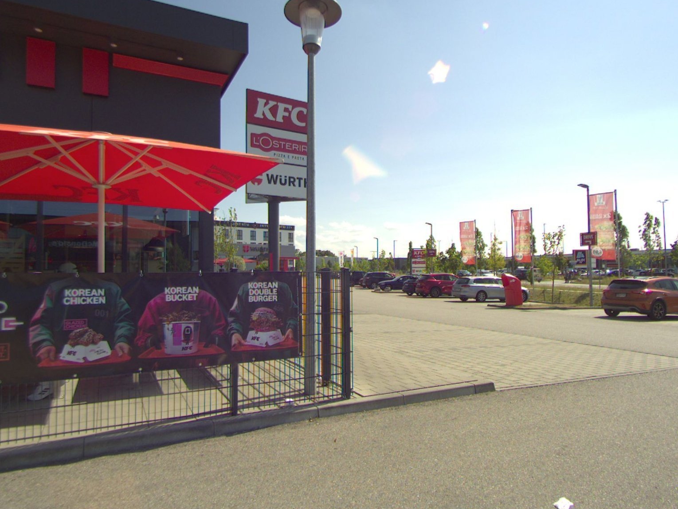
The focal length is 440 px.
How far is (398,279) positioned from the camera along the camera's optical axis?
4047 centimetres

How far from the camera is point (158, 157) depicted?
6.32 meters

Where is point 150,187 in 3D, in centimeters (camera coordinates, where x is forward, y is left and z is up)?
(755, 336, 115)

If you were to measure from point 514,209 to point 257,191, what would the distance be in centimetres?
2412

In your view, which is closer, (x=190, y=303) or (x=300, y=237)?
(x=190, y=303)

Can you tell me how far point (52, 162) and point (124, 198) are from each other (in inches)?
57.5

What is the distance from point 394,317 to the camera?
13843 mm

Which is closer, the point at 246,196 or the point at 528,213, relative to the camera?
the point at 528,213

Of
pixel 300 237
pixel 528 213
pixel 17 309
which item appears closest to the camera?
pixel 17 309

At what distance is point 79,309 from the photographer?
3317 millimetres

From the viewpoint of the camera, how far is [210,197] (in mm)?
7824

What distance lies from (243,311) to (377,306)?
14384 millimetres

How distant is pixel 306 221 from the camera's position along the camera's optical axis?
15.4 feet

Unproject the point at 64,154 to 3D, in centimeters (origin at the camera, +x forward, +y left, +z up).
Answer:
(567, 373, 130)

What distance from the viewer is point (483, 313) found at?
1535cm

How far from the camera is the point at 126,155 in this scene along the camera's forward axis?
5.74 m

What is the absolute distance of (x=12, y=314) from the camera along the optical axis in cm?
310

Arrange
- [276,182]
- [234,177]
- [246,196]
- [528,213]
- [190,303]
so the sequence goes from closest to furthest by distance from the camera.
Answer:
[190,303]
[234,177]
[528,213]
[276,182]
[246,196]

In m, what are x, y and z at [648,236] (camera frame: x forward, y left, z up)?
(24.34, -16.32, 0.91)

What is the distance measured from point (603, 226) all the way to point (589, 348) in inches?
915

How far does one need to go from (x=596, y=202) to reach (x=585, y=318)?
16.9 m

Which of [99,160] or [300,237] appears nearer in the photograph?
[300,237]

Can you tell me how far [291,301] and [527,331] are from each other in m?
8.31
